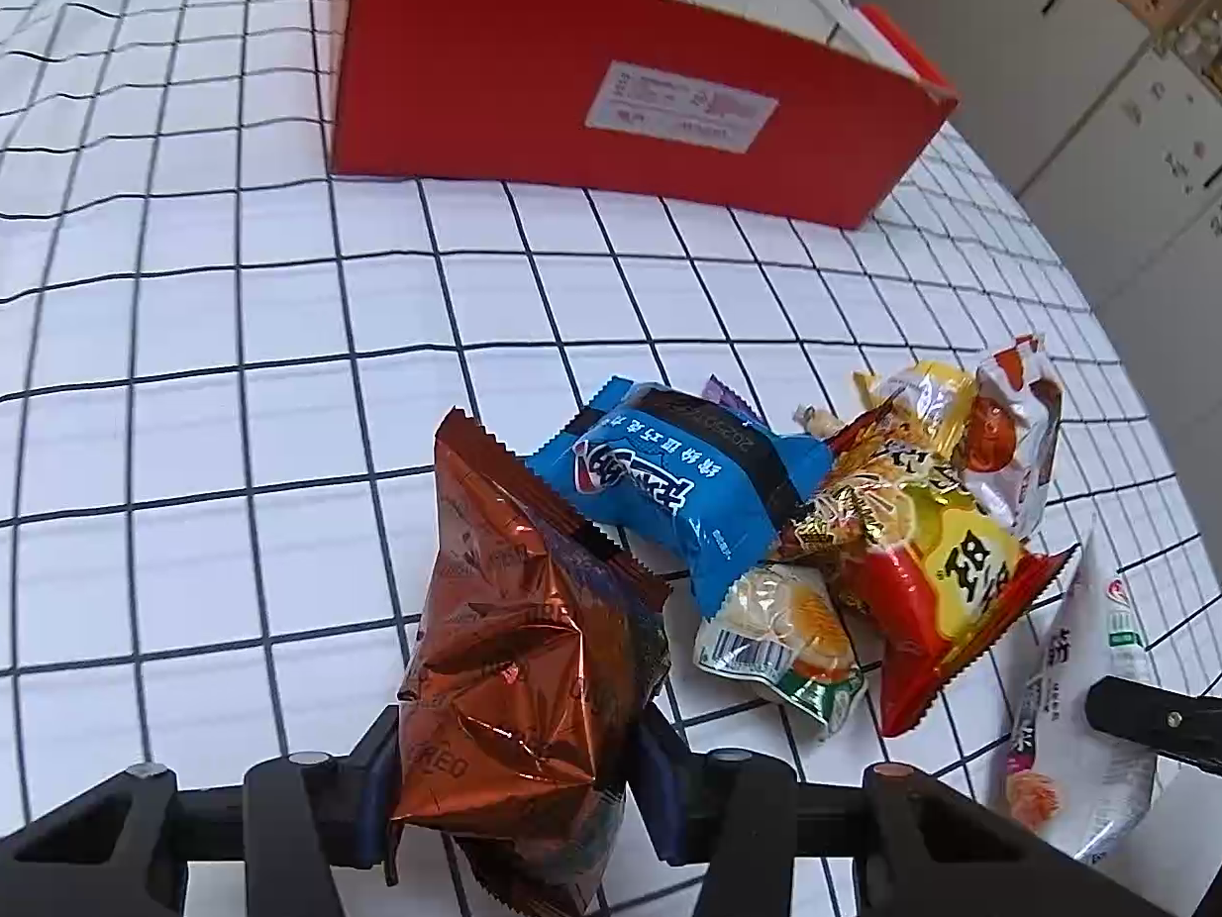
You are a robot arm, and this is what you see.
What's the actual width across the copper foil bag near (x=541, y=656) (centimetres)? 4.5 centimetres
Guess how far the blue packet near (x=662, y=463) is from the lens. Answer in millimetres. 196 millimetres
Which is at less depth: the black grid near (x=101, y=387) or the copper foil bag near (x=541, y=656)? The copper foil bag
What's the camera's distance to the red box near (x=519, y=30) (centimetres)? 21.5 centimetres
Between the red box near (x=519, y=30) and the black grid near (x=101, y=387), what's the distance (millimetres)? 188 millimetres
